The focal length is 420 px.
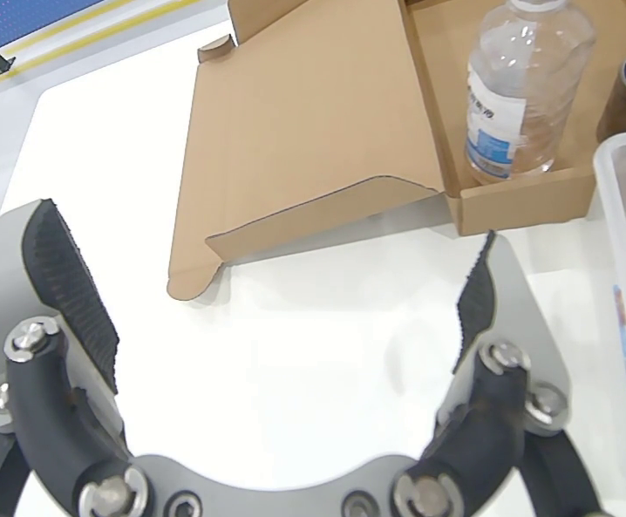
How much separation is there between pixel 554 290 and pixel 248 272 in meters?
0.248

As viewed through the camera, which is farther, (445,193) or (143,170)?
(143,170)

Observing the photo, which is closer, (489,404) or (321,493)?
(321,493)

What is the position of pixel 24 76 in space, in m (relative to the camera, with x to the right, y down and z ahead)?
(-1.756, -1.102, 2.300)

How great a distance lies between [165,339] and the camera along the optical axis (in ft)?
1.288

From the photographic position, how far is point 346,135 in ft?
1.167

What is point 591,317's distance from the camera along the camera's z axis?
0.974 ft

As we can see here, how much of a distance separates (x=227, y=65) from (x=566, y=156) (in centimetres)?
38.6

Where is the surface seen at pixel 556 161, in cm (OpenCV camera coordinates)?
(19.9, -7.9, 34.1)

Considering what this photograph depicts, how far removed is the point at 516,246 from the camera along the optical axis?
12.93 inches

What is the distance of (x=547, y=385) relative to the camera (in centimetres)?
9.3

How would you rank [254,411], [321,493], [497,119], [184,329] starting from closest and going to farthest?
[321,493], [497,119], [254,411], [184,329]

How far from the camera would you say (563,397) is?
0.092 metres

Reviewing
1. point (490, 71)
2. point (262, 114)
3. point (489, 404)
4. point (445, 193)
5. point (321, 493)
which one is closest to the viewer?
point (321, 493)

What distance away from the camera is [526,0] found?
0.200 metres

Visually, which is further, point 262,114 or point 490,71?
point 262,114

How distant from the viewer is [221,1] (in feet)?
6.589

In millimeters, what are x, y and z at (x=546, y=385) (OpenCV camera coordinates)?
(50, 27, 93)

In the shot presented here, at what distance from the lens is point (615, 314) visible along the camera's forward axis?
0.293 m

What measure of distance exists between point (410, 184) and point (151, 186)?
33.0cm

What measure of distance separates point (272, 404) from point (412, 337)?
0.123 meters

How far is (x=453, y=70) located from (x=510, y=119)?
0.182 metres

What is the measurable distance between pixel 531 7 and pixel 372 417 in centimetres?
27.5
